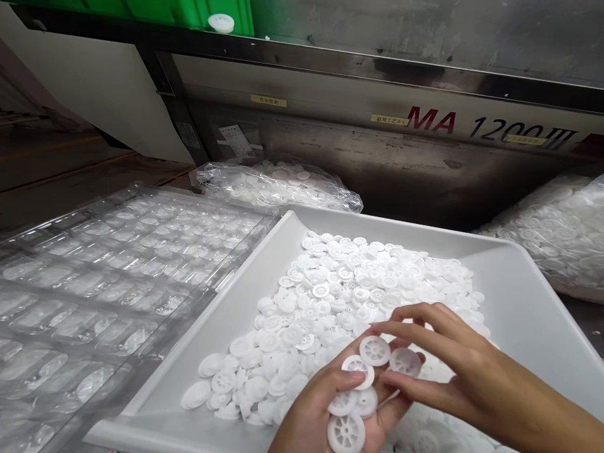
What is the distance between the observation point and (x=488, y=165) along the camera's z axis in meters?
0.39

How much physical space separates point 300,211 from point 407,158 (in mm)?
292

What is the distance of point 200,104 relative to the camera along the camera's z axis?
1.558 ft

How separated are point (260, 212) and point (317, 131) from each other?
0.27 metres

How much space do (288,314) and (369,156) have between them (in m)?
0.46

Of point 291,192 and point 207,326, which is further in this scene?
point 291,192

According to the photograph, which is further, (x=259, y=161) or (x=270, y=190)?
(x=259, y=161)

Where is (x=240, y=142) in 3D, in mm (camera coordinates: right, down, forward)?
(-140, -264, 515)

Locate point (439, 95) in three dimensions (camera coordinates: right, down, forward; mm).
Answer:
(259, -333, 340)

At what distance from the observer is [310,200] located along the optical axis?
41.2cm

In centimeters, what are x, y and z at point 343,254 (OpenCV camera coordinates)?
(8.7, 7.7, 40.6)

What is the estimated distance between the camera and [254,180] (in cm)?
45.5

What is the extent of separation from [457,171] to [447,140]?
10.0 centimetres

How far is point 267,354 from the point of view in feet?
0.90

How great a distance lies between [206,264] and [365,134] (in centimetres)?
44.5

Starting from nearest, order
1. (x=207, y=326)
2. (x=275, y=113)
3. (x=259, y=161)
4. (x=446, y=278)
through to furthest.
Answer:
(x=207, y=326) → (x=446, y=278) → (x=275, y=113) → (x=259, y=161)

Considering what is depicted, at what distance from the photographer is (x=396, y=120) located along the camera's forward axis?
1.216ft

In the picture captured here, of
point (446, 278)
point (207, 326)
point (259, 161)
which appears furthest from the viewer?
point (259, 161)

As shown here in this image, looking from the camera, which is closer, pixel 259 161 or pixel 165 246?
pixel 165 246

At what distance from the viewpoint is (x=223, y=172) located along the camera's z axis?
0.44 metres

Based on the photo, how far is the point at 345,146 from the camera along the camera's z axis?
0.45 meters

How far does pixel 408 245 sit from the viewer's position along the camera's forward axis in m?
0.41

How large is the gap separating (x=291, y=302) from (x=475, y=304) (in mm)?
320
